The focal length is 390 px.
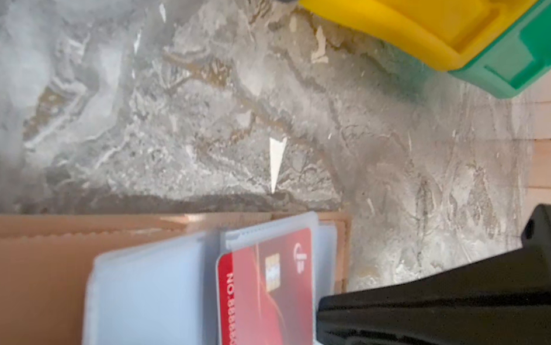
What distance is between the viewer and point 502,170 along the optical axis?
1.472 ft

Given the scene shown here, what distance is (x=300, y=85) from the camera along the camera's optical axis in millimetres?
160

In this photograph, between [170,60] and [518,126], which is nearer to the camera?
[170,60]

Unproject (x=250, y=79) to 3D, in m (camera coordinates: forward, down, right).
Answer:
(0.138, -0.028, -0.009)

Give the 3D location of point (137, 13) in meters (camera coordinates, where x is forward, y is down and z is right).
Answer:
(0.103, -0.038, -0.036)

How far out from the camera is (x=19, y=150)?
0.080m

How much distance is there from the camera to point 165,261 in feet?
0.335

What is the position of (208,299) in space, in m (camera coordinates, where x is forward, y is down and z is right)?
(0.116, 0.037, -0.021)

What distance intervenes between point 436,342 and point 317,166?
0.076 m

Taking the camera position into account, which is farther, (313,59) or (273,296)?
(313,59)

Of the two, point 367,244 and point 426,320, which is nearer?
point 426,320

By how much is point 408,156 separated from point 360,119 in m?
0.064

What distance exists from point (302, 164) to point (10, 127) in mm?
107

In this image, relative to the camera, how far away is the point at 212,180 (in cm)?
12.5

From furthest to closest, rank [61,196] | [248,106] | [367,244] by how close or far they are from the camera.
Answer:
[367,244] → [248,106] → [61,196]

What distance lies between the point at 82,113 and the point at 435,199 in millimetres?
255

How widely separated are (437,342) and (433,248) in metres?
0.172

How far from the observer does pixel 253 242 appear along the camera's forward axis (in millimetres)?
122

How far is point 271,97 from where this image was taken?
14.7 centimetres

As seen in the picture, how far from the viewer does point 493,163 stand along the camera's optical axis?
41.3 centimetres

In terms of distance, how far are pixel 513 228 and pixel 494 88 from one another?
328mm

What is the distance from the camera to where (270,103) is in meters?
0.146

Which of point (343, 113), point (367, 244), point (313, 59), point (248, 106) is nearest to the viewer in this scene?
point (248, 106)
